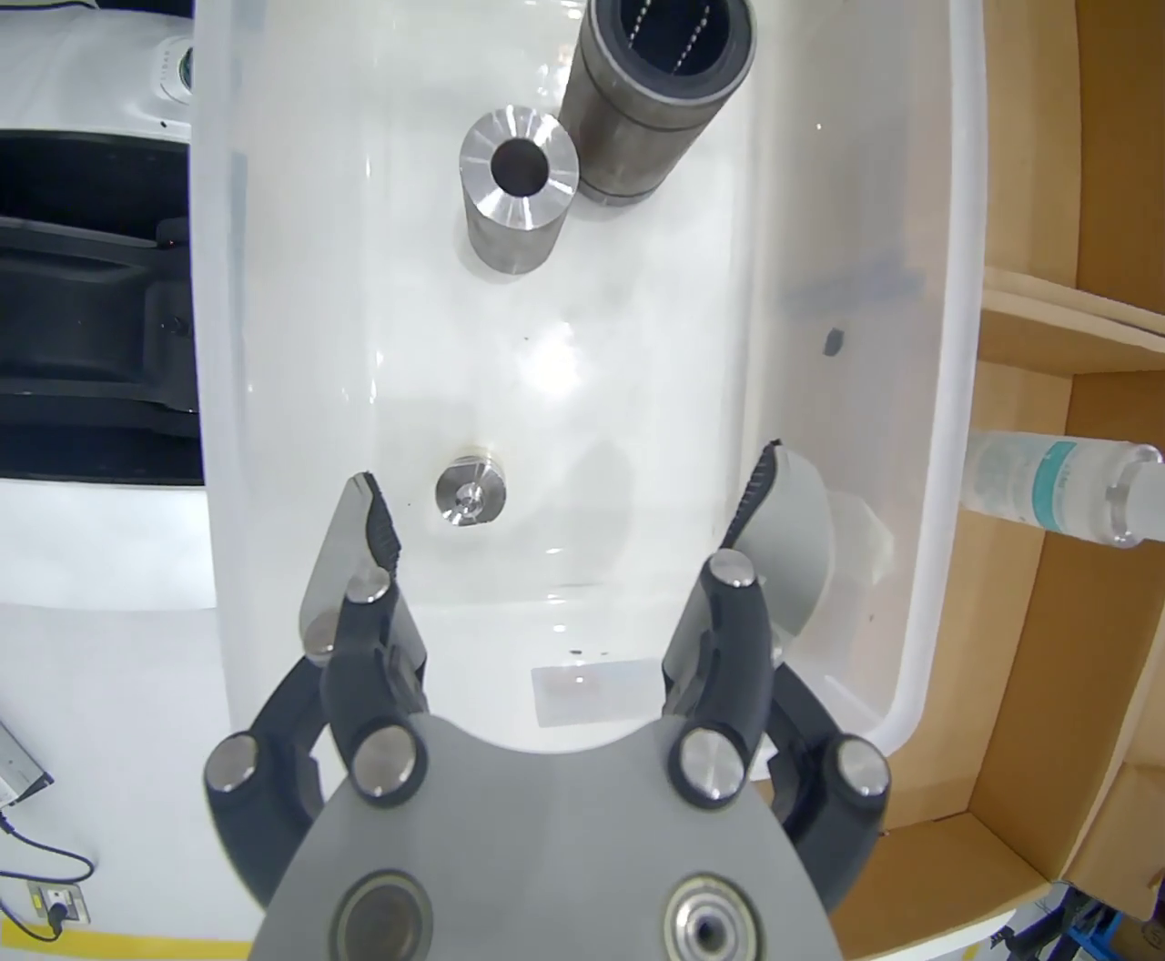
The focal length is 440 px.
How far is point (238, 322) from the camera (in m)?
0.095
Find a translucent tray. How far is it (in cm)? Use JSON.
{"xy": [947, 273], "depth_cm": 11.1}
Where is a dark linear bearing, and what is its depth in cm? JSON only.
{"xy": [655, 91], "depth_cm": 12.0}
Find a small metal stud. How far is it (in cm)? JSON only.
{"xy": [469, 492], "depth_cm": 15.8}
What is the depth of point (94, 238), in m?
0.419
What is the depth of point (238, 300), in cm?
9.4
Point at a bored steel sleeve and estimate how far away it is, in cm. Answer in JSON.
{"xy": [519, 186], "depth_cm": 14.2}
